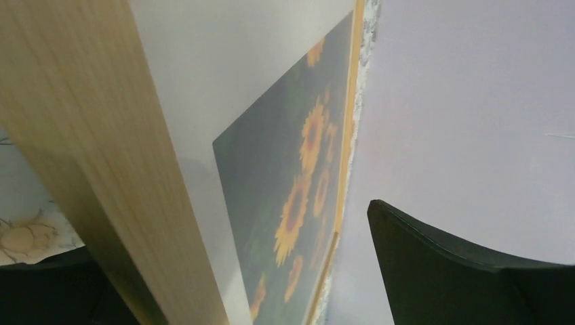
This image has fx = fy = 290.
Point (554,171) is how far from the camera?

14.2 in

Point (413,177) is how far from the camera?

18.5 in

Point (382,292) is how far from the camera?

24.0 in

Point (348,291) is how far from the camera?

26.3 in

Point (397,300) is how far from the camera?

4.4 in

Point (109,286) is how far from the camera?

2.9 in

